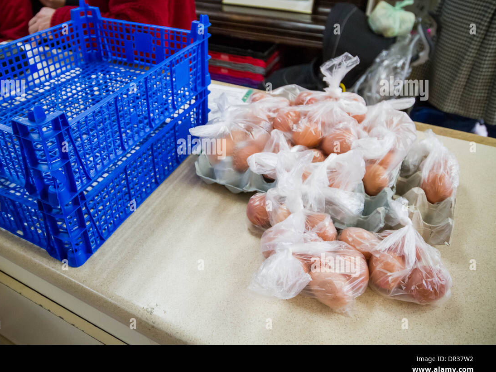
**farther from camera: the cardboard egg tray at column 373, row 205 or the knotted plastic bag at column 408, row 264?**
The cardboard egg tray

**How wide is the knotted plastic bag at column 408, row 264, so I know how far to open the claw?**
Approx. 10.4 cm

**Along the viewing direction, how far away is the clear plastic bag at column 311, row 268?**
Approx. 61.3 cm

